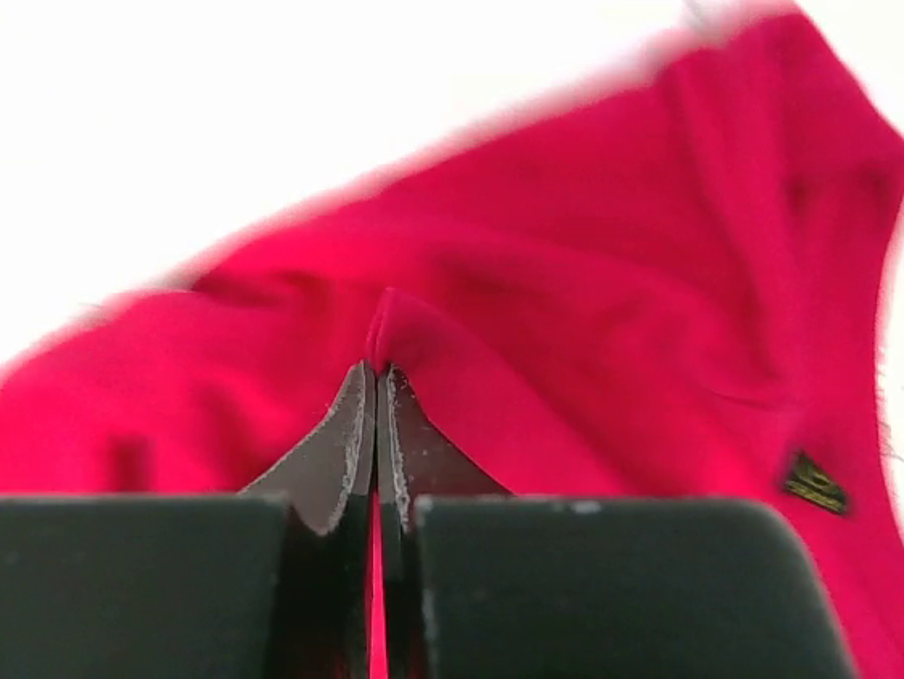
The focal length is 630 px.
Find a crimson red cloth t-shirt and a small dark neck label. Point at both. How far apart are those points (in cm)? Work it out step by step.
Crimson red cloth t-shirt: at (620, 293), depth ≈ 15.4 cm
Small dark neck label: at (809, 481), depth ≈ 15.0 cm
Offset across the image ≈ 6.4 cm
Depth offset = 15.4 - 15.0 = 0.4 cm
Distance = √(offset across the image² + depth offset²) = √(6.4² + 0.4²) = 6.4 cm
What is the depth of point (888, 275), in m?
0.145
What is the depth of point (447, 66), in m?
0.175
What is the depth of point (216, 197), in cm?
20.8
